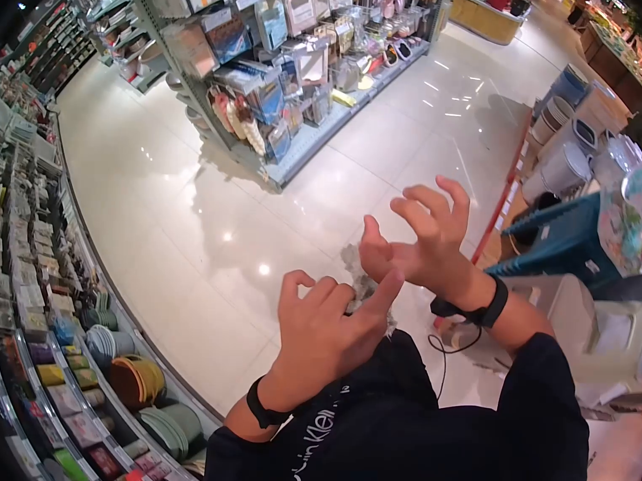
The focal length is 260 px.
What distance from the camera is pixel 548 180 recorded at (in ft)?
3.636

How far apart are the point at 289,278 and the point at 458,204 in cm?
16.9

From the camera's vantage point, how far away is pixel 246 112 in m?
1.050

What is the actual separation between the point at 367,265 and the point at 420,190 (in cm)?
8.1

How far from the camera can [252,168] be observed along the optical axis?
1592mm

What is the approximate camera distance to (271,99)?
1035 mm

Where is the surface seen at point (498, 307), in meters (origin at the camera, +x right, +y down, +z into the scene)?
(0.209, 0.082, 0.249)

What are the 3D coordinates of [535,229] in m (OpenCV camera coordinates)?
(1.046, -0.049, 0.950)

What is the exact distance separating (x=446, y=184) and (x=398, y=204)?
0.057 meters

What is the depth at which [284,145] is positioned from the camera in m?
1.406

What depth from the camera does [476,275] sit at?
25.4cm

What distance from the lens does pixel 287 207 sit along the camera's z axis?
1795 mm

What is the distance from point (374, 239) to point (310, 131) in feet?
4.836

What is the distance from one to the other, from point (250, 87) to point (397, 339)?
1.048 m

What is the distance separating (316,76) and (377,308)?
1.314 metres

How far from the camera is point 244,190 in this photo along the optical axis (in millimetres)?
1736

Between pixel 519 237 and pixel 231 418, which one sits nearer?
pixel 231 418

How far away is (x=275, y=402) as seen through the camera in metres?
0.236

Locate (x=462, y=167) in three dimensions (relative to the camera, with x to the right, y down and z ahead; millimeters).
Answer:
(3354, -1766, 5386)
